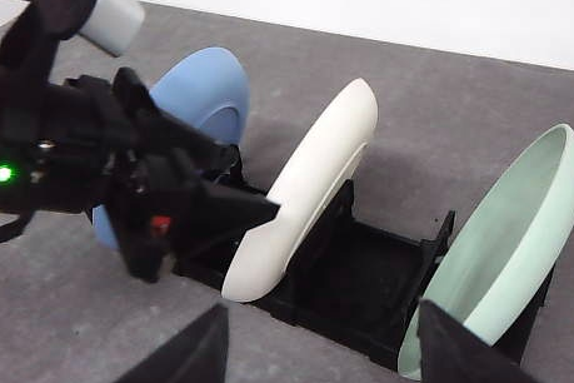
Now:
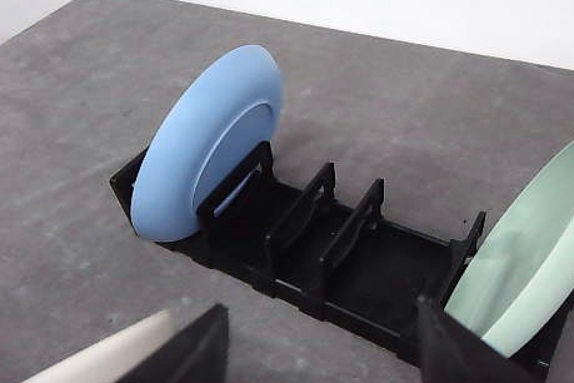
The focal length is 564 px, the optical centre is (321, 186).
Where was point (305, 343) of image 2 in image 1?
[277, 349]
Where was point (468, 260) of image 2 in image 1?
[439, 260]
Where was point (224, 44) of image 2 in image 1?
[192, 46]
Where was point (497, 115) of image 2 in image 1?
[467, 113]
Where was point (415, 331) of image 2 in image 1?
[387, 333]
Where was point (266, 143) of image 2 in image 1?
[234, 146]
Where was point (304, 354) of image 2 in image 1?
[276, 361]
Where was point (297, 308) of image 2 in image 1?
[268, 313]
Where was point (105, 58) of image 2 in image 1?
[70, 62]
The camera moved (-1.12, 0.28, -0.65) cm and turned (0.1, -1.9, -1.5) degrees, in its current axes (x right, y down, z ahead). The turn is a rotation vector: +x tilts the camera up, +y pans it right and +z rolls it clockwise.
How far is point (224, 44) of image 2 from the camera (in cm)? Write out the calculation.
In image 1: (192, 46)
Lens distortion: small
Corrected for the turn = (192, 46) rotated by (-0.1, 1.9, 1.5) degrees = (215, 45)
Disparity in x = 215 - 224 = -9 px, too small to triangulate
Depth by eye ~ 83.2 cm
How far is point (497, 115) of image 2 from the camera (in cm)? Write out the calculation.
In image 1: (467, 113)
Lens distortion: small
Corrected for the turn = (467, 113) rotated by (-0.1, 1.9, 1.5) degrees = (489, 117)
Disparity in x = 489 - 497 = -8 px, too small to triangulate
Depth by eye ~ 65.2 cm
